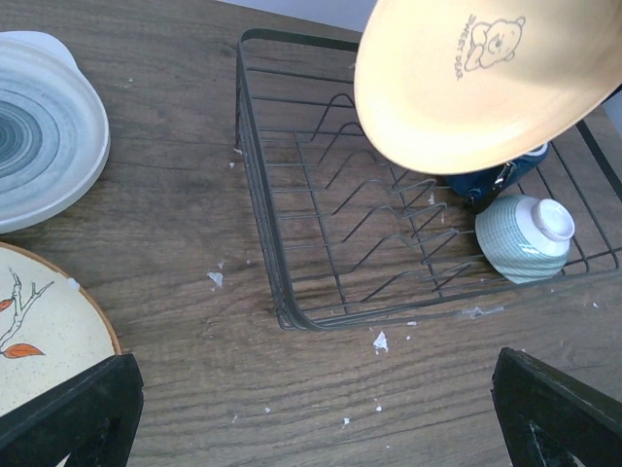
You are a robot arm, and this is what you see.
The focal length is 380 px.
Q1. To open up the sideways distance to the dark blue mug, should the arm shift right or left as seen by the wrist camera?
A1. left

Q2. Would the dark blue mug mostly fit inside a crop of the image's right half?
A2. yes

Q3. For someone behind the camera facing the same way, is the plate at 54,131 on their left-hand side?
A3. yes

